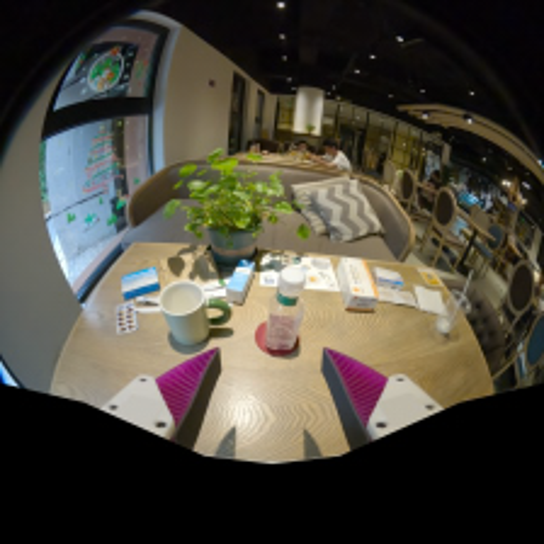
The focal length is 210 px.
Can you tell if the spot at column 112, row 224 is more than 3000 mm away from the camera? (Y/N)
N.
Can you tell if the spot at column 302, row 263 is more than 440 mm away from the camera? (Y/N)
Y.
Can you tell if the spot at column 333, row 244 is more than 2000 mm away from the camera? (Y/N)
N.
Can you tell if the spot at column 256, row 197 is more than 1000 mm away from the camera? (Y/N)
N.
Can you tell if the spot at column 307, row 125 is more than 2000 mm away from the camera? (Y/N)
Y.
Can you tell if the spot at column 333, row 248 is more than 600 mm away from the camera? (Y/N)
Y.
